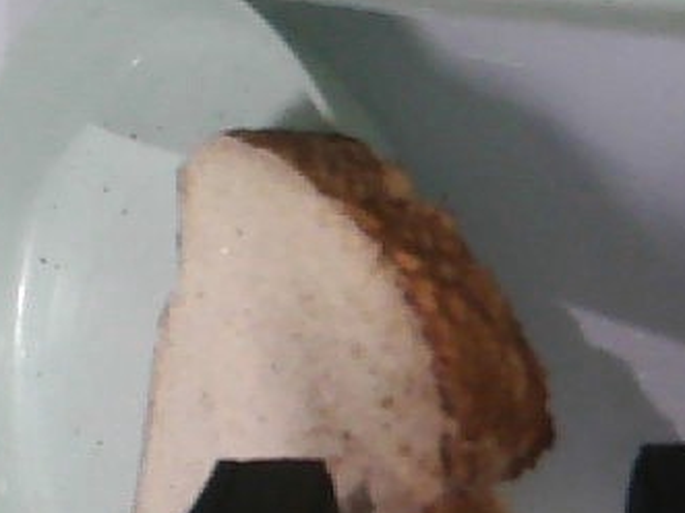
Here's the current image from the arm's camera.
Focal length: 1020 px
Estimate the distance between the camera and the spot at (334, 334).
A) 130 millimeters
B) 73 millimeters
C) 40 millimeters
A
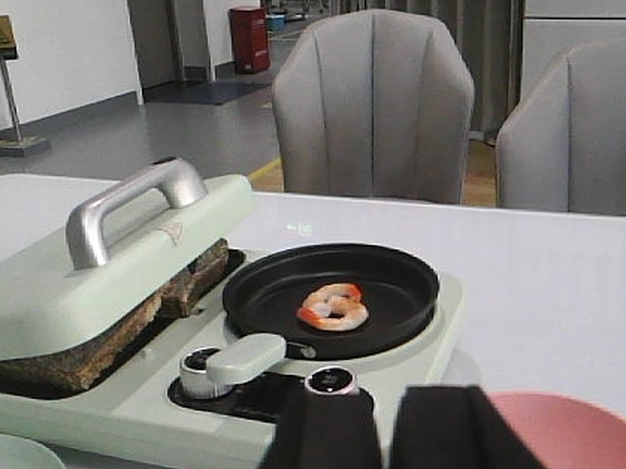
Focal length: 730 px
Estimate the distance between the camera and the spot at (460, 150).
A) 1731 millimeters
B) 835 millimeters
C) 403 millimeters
A
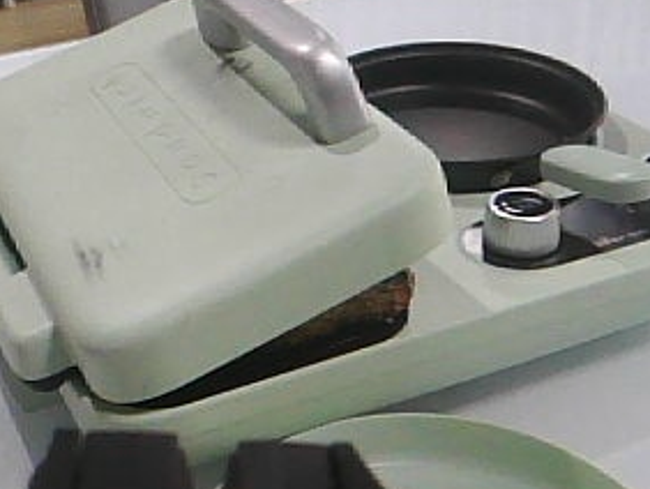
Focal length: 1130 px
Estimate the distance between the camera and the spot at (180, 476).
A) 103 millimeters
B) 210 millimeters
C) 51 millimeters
A
